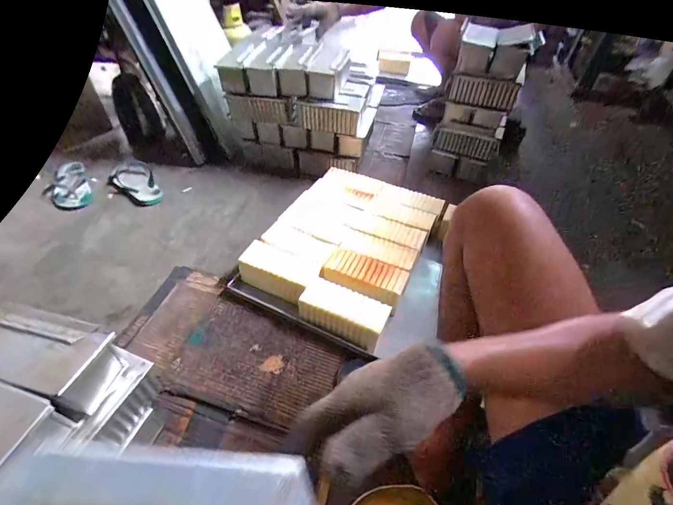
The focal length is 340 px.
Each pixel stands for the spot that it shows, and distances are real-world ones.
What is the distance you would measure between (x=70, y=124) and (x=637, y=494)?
6.490 feet

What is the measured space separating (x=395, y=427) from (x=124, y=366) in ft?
1.483

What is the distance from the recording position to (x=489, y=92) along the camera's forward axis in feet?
3.608

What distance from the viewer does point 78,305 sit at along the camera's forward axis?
85.0cm

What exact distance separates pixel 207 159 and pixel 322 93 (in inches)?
20.40

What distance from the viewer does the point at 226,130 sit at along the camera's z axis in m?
1.236

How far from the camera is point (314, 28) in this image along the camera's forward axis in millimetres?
1444

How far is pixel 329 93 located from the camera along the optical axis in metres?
1.054

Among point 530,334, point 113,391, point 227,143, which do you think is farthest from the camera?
point 227,143

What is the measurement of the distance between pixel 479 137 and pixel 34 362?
4.131 ft

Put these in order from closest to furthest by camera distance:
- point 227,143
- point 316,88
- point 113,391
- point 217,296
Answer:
point 113,391 → point 217,296 → point 316,88 → point 227,143

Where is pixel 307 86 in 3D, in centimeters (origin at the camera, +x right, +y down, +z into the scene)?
(-9.1, -52.6, 107.4)

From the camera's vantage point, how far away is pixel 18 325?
0.487 metres

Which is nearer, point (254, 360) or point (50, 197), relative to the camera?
point (254, 360)

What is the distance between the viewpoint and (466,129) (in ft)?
3.700

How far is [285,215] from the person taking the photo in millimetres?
924

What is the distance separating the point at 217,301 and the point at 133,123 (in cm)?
109.8

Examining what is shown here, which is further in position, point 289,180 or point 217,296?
point 289,180

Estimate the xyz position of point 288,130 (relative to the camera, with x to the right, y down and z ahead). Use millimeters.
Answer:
(-165, -421, 1166)

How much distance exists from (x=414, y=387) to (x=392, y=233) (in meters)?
0.659

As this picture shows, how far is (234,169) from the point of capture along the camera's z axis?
4.275ft

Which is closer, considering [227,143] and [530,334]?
[530,334]

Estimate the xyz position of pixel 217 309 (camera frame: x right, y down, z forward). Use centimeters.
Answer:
(-27.9, 13.5, 79.8)
